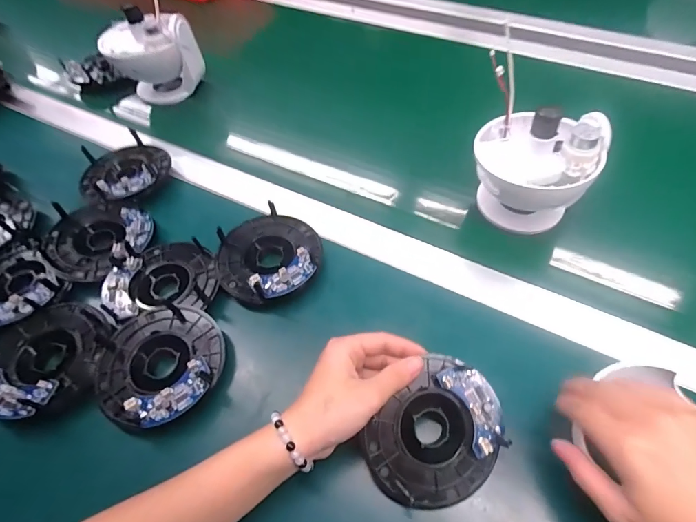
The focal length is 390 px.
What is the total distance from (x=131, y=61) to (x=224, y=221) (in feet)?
0.793

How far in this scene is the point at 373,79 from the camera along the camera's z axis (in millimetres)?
1014

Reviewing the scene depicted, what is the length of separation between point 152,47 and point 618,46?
0.742m

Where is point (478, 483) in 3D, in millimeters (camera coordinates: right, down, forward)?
(95, 161, 273)

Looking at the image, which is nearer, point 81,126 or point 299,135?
point 81,126

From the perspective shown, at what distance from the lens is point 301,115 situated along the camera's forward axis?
0.981 metres

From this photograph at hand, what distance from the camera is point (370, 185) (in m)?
1.158

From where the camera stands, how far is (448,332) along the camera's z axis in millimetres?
364

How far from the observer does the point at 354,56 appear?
37.82 inches

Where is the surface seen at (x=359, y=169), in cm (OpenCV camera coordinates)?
(3.7, -25.2, 110.0)

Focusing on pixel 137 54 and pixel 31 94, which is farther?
pixel 31 94

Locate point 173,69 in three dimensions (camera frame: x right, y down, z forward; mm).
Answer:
(-240, -266, 581)

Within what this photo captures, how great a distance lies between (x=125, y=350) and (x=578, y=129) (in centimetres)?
44.5

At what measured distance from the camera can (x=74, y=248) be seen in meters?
0.424

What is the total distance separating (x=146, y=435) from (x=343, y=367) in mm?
188

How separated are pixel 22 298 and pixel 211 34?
64.3cm

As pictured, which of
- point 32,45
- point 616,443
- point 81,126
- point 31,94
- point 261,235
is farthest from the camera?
point 32,45

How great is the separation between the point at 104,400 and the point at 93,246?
0.171 m

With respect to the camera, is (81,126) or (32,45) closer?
(81,126)

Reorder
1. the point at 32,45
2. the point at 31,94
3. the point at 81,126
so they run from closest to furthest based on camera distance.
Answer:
the point at 81,126, the point at 31,94, the point at 32,45

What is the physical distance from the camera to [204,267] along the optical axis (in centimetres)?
39.7

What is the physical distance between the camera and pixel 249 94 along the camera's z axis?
35.71 inches

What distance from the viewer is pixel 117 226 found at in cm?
43.4
